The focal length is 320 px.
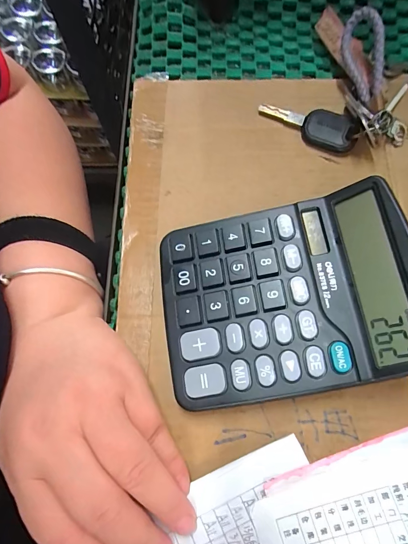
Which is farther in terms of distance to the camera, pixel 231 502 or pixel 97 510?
pixel 231 502

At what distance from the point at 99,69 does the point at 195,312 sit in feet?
2.600

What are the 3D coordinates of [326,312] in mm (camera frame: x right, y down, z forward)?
(71, 25, 175)

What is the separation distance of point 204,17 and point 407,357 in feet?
1.113

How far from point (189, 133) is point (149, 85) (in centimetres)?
5.6

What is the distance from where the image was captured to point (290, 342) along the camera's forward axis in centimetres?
17.2

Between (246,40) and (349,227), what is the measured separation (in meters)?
0.215

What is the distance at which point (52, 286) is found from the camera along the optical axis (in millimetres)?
201

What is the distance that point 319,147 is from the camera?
0.257m

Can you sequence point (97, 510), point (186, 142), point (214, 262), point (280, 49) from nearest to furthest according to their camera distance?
point (97, 510) → point (214, 262) → point (186, 142) → point (280, 49)

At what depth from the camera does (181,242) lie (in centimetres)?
21.4

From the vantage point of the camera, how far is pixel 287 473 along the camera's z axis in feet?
0.489

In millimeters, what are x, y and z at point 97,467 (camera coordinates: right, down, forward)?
(-46, 86, 132)

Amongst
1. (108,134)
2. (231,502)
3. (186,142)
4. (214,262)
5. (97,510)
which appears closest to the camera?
(97,510)

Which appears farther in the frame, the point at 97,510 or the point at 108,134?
the point at 108,134

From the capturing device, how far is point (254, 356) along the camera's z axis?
0.571ft

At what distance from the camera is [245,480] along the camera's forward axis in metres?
0.152

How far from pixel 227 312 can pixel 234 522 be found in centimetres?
11.3

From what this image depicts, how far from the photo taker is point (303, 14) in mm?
335

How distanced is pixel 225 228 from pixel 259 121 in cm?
11.3

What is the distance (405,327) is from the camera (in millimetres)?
155

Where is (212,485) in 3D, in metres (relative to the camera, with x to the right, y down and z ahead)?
(0.005, 0.115, 0.154)
